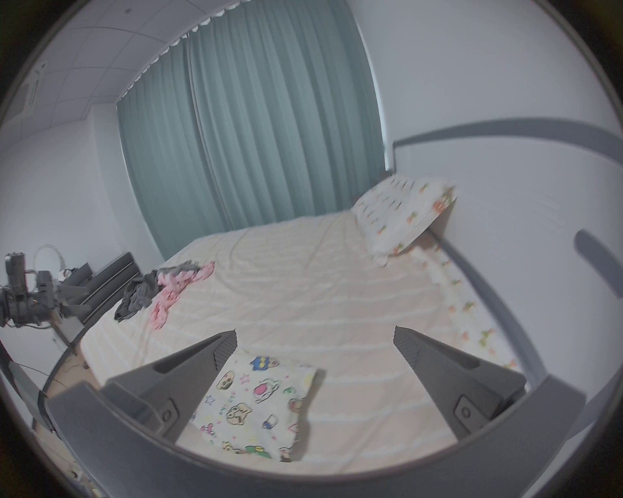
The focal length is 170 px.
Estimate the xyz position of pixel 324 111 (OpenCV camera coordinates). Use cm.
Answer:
(11.5, -119.2, 119.4)

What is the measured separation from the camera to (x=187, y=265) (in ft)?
2.729

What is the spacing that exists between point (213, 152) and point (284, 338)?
1.822 metres

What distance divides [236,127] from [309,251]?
1433 millimetres

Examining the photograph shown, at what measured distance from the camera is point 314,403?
0.837 feet

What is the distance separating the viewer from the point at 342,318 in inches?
17.00

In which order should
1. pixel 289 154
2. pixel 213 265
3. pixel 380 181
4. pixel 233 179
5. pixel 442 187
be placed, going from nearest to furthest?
pixel 442 187 < pixel 213 265 < pixel 380 181 < pixel 289 154 < pixel 233 179

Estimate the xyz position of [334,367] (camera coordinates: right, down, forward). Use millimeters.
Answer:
(51, 256, 316)

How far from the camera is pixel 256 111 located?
3.939ft

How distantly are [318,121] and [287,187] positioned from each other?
65.7cm

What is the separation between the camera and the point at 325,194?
1.531 metres

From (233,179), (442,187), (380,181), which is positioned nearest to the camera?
(442,187)

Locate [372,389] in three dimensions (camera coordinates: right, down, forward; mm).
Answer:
(120, 272, 256)

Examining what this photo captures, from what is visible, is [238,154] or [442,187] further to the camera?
[238,154]

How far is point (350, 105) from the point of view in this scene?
3.762 feet

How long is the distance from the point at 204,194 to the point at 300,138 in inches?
46.95

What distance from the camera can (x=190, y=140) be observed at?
134.0 cm

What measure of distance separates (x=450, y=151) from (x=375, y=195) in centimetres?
52.9

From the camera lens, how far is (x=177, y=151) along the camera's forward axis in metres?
1.402

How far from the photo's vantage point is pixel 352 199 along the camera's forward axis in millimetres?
1573

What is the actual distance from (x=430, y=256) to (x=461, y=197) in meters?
0.245

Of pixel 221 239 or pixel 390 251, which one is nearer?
pixel 390 251

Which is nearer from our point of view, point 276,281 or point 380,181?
point 276,281
